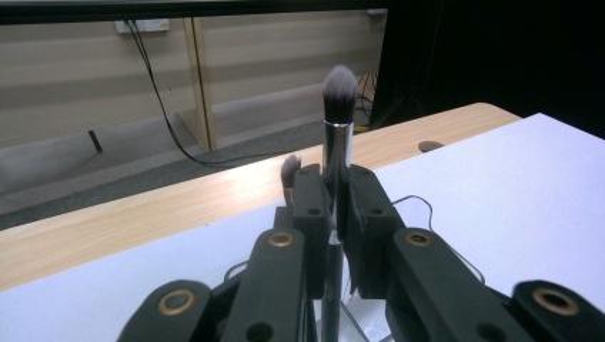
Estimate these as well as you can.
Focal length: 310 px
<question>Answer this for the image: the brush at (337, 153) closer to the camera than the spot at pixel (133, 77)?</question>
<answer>yes</answer>
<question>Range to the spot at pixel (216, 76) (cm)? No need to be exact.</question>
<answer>The spot at pixel (216, 76) sits about 138 cm away.</answer>
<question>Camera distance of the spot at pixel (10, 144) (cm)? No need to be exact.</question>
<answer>Around 108 cm.</answer>
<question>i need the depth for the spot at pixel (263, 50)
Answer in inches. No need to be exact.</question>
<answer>Maybe 57 in.</answer>
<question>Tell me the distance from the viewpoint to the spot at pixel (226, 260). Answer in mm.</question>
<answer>266 mm, roughly.</answer>
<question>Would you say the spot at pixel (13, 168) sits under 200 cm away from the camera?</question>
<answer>yes</answer>
